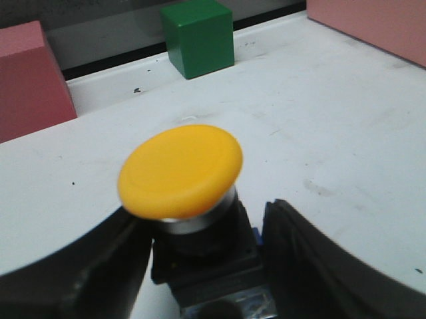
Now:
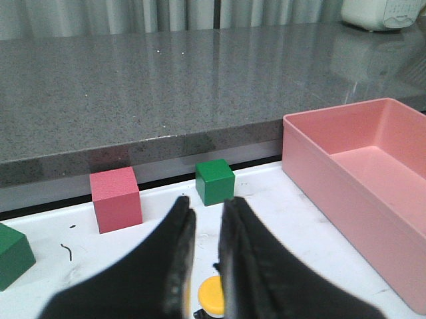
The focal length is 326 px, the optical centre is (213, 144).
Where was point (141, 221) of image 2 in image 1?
[75, 115]
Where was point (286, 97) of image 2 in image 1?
out of view
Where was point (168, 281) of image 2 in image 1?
on the gripper
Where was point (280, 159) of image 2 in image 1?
[304, 7]
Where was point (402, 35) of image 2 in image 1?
out of view
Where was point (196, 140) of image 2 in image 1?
out of view
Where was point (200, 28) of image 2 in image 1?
out of view
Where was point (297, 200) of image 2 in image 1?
[345, 47]
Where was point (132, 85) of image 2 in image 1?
out of view
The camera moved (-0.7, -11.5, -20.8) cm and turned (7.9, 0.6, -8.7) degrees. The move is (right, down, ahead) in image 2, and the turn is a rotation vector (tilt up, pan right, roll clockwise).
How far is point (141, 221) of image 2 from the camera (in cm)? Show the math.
Same point in image 1: (75, 115)
Lens distortion: small
Corrected for the turn = (75, 115) rotated by (-7.9, -0.6, 8.7) degrees = (75, 139)
Shift in y = 139 − 221 = -82 px
Pixels from centre = 139 − 144 = -5 px
Depth = (focal length × move down − pixels from centre × move ahead) / shift = (326 × (-11.5) − (-5) × (-20.8)) / (-82) = (-3749 − 104) / (-82) = -3853 / (-82) = 47.0 cm
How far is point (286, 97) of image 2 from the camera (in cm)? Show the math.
Same point in image 1: out of view, so can't triangulate
Depth ≈ 62.6 cm
